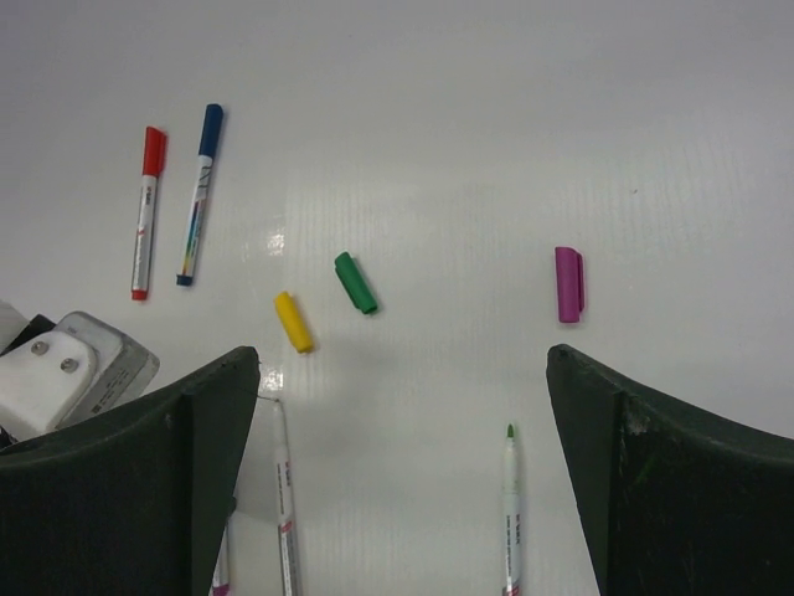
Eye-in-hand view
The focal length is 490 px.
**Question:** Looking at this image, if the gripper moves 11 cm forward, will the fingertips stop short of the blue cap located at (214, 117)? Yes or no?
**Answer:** Yes.

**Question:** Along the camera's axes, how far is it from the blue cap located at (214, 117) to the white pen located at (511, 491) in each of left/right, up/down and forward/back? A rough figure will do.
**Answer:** 20 cm right, 24 cm down, 11 cm back.

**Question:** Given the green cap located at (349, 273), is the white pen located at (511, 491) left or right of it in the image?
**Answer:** Right.

